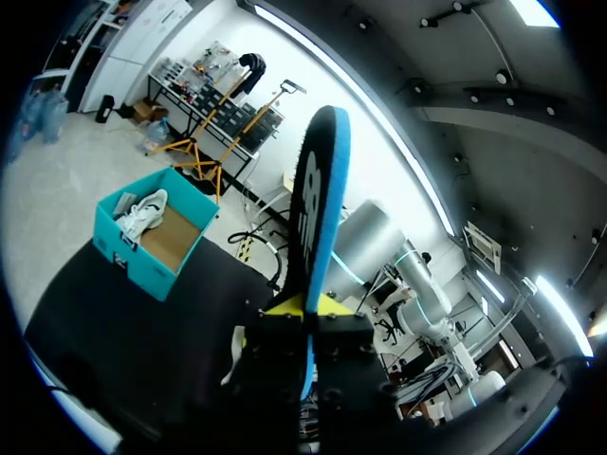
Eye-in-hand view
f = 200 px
Report the point-to-point distance between the spot at (x=261, y=113) and the spot at (x=293, y=72). Report lengths in metres.

1.23 m

Find the distance between the spot at (x=385, y=97) and the camera. Report lengths in metres.

2.65 m

does the spot at (x=310, y=307) exceed 0.04 m in distance from the camera
(yes/no)

Yes

Based on this photo, what's the distance between the spot at (x=310, y=307) and the spot at (x=385, y=97) (metres)?

3.57 m

Can you tell how far the spot at (x=293, y=72) is from the camera (metres)?

2.56 m

Note to self: check how much farther the spot at (x=243, y=163) is from the camera than the spot at (x=261, y=113). Report lengths in metres.

0.97 m

Which is further off, the spot at (x=429, y=282) or the spot at (x=465, y=284)?

The spot at (x=465, y=284)

What distance separates the spot at (x=429, y=282) from the spot at (x=465, y=284) (metres)?

7.18 m

